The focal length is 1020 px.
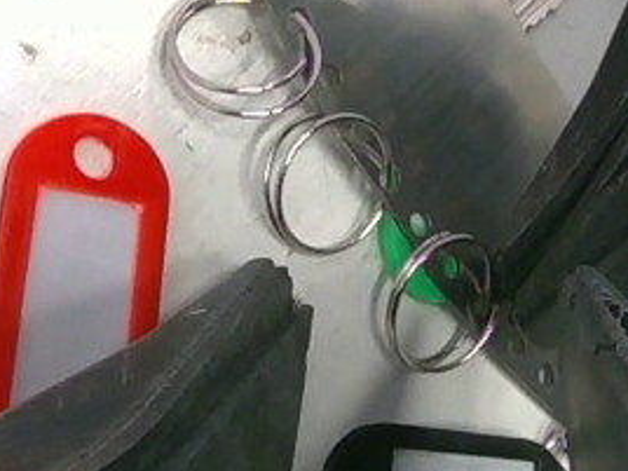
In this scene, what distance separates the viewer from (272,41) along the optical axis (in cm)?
16.5

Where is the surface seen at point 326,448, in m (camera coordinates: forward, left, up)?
(0.158, -0.003, -0.032)

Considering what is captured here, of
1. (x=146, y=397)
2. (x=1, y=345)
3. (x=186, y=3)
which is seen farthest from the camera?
(x=186, y=3)

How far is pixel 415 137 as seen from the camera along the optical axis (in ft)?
0.56

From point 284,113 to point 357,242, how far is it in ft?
0.08

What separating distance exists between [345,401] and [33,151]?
6.0cm

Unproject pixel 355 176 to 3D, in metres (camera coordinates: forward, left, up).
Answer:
(0.170, -0.007, 0.010)

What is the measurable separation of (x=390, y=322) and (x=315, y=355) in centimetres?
1.5

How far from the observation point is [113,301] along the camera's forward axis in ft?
0.47

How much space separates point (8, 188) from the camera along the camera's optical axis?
5.44 inches

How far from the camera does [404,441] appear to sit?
6.44 inches

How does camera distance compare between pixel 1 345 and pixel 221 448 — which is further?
pixel 1 345

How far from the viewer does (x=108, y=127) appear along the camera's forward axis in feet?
0.48

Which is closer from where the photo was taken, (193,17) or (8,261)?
(8,261)

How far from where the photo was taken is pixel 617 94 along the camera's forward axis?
0.14 metres

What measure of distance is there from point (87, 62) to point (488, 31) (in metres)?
0.07

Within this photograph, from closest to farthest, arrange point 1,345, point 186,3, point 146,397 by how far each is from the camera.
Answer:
point 146,397, point 1,345, point 186,3

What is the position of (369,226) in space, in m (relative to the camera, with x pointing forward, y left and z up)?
(0.169, -0.010, 0.002)

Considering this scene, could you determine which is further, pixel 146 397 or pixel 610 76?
pixel 610 76

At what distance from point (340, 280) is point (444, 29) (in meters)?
0.05

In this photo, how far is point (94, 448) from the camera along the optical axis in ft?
0.27

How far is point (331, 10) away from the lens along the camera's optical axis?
0.541ft
